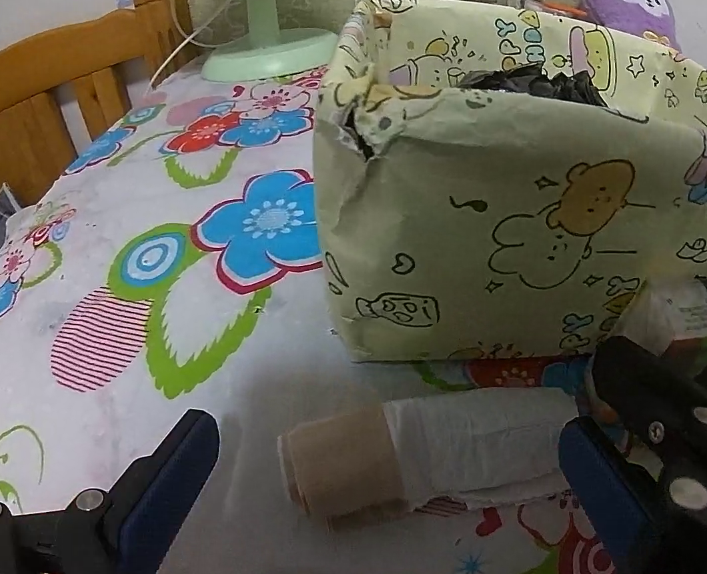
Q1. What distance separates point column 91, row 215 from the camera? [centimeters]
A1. about 23.1 centimeters

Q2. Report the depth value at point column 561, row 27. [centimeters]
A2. about 16.9 centimeters

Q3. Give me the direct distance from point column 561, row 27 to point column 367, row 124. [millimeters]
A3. about 184 millimeters

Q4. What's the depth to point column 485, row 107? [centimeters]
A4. about 6.9 centimeters

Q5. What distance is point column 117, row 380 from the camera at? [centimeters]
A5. about 14.7 centimeters

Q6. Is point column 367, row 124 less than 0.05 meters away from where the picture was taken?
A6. no

